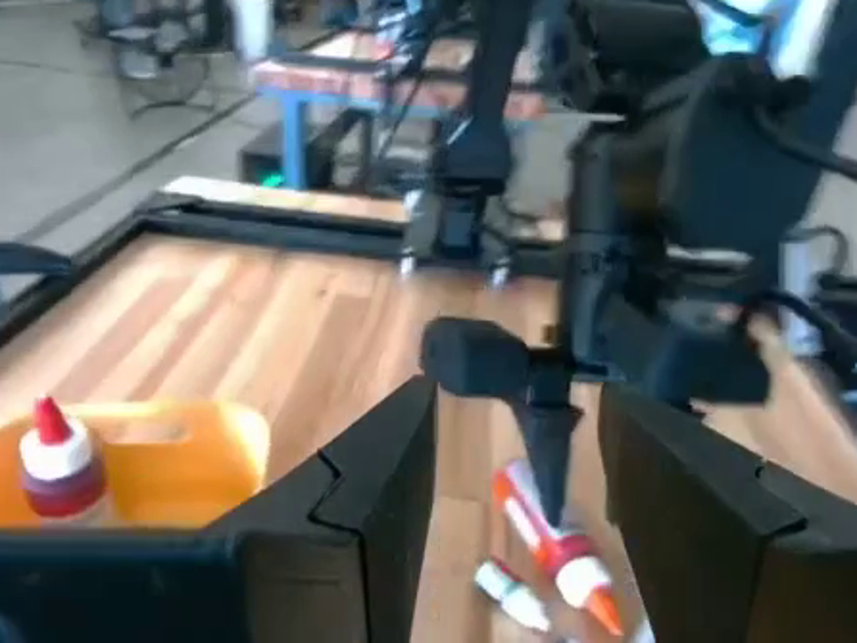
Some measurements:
The red-capped bottle @ column 58, row 452 would vanish from the frame earliest under a pan in which direction, right or left?
A: right
B: left
=> A
To look directly at the red-capped bottle @ column 58, row 452, should a person sharing the camera's viewpoint turn left or right?
A: right
B: left
=> B
